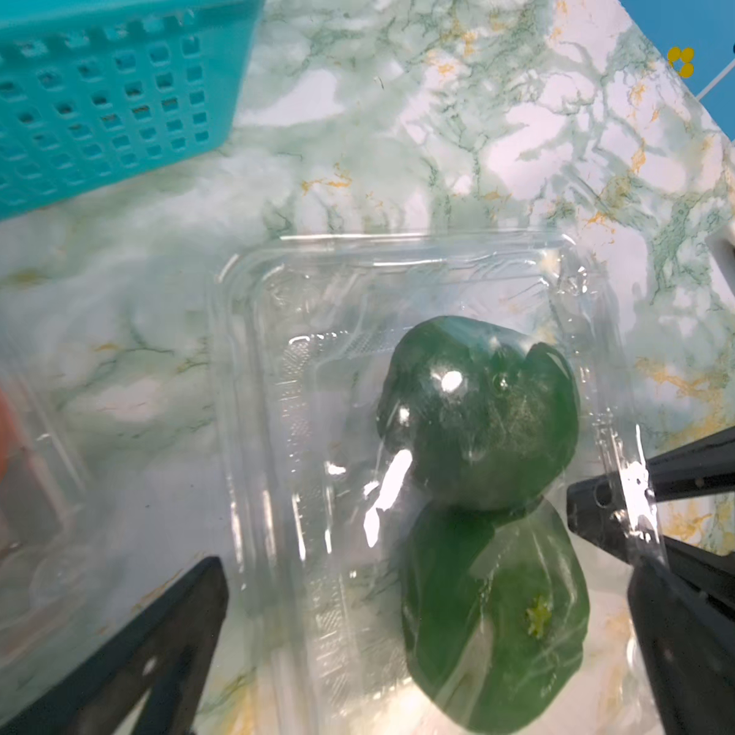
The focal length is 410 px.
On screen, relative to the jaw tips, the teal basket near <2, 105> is higher.
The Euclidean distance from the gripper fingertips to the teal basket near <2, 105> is 178 millimetres.
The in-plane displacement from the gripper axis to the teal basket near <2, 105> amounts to 128 millimetres to the left and 92 millimetres up.
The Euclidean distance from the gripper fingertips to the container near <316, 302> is 140 millimetres.
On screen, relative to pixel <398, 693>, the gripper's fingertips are higher.
